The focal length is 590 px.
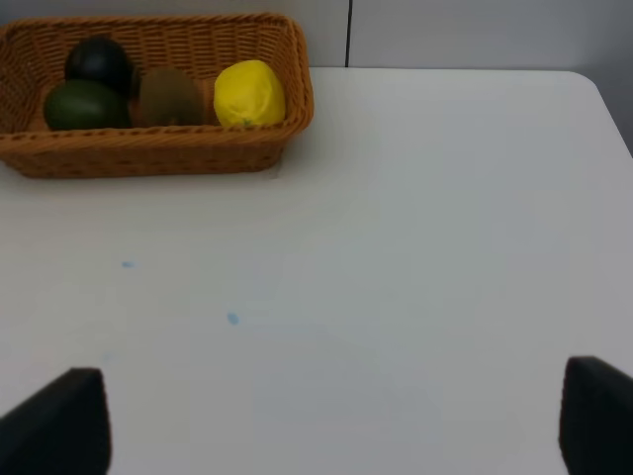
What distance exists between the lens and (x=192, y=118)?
1.604 feet

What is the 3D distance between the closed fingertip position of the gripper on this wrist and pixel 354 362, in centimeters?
26.5

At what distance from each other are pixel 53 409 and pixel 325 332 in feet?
0.99

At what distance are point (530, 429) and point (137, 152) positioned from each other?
327mm

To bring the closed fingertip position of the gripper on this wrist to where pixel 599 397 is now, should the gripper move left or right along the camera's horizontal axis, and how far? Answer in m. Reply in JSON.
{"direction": "right", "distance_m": 0.044}

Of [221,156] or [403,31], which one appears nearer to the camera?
[221,156]

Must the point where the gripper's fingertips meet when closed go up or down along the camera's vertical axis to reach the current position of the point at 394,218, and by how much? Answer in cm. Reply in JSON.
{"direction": "up", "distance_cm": 4.9}

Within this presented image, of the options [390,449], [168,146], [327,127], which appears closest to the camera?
[390,449]

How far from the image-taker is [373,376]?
0.37 meters

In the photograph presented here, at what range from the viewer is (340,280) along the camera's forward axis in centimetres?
42.3

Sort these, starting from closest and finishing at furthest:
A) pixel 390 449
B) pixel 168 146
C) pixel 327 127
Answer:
1. pixel 390 449
2. pixel 168 146
3. pixel 327 127

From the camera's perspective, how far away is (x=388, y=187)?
1.600 feet

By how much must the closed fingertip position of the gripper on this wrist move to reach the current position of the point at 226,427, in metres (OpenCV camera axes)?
(-0.056, 0.078, 0.230)

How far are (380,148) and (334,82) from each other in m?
0.11

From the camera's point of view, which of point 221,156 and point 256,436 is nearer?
point 256,436

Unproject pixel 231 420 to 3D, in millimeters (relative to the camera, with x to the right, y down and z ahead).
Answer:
(-49, 105, 353)

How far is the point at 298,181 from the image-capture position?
19.34 inches

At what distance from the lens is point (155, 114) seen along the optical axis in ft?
1.54

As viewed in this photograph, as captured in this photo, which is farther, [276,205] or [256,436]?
[276,205]

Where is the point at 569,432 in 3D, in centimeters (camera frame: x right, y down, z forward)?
(4.9, 3.7, 11.6)

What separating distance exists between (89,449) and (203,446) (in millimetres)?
246

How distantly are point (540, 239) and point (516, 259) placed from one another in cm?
3.0

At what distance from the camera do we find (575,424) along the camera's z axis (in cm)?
11.3

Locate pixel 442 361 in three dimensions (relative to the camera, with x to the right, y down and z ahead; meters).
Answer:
(0.081, 0.077, 0.381)

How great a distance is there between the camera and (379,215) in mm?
467

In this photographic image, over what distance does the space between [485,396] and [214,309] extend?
183 millimetres

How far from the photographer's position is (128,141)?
0.42 meters
